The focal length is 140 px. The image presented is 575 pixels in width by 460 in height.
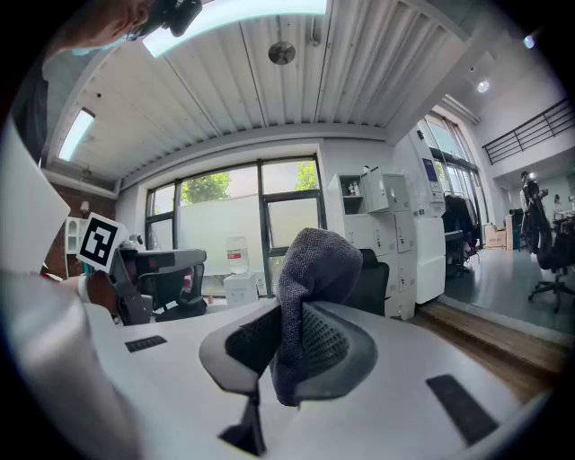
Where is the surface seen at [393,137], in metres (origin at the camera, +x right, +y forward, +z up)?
(1.766, 1.745, 1.610)

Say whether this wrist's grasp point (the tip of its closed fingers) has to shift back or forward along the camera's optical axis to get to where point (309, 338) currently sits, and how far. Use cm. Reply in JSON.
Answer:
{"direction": "back", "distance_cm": 2.4}

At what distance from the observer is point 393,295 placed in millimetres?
1267

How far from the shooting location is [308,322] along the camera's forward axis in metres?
0.086

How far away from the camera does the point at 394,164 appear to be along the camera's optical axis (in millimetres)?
1907

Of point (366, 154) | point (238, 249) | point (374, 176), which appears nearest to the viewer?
point (374, 176)

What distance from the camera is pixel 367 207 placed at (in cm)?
135.7

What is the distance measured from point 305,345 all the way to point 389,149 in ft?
9.800

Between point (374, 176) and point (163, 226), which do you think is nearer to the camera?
point (374, 176)

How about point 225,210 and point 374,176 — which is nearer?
point 374,176

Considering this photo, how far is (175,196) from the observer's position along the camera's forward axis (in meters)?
2.150

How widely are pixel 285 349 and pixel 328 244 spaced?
92mm

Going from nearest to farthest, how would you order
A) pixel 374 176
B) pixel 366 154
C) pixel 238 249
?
pixel 374 176 < pixel 238 249 < pixel 366 154

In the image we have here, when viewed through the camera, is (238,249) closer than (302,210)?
Yes

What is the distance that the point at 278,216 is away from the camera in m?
2.204

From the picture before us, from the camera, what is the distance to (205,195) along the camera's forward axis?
2.200 m

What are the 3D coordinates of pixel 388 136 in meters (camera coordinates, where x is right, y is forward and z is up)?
(1.717, 1.817, 1.684)

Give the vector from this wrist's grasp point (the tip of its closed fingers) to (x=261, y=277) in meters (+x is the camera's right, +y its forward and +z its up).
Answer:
(-0.460, 1.960, -0.675)

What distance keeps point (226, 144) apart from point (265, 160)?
0.697 m

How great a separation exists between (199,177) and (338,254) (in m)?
2.978

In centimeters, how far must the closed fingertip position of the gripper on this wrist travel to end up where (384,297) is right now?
128.7

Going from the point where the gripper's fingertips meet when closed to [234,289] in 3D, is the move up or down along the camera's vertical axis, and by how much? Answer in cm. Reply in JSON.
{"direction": "down", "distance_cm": 62.8}

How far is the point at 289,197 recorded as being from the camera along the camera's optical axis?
2.137 meters

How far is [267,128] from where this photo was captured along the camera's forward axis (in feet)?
5.963

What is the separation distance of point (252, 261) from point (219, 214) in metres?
0.991

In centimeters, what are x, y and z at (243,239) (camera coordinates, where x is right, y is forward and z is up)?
(-59.4, 164.9, -10.4)

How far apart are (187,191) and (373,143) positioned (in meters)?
3.555
